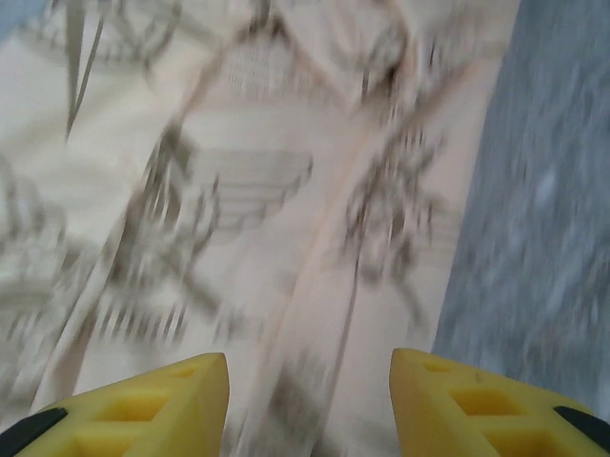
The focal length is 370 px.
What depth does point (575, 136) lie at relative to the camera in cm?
29.7

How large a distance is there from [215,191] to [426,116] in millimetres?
149

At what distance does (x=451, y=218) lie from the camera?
232 millimetres

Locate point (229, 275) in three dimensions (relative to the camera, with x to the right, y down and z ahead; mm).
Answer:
(-37, 22, 179)

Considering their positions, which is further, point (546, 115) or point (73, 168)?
point (546, 115)

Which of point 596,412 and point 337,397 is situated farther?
point 596,412

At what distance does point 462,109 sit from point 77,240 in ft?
0.809

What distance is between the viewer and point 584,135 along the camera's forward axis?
0.987ft

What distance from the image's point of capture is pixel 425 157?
0.237m

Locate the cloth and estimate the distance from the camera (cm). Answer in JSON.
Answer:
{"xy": [239, 239], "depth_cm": 18.4}

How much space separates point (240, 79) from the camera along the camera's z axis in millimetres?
205

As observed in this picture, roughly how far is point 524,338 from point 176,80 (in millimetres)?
257

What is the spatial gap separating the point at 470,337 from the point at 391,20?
197mm

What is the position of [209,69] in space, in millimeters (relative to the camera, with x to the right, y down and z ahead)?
(-52, -86, 200)

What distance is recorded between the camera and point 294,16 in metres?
0.226

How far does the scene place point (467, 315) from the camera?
224 millimetres

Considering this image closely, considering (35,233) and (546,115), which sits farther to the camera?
(546,115)

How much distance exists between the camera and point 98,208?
0.166 meters
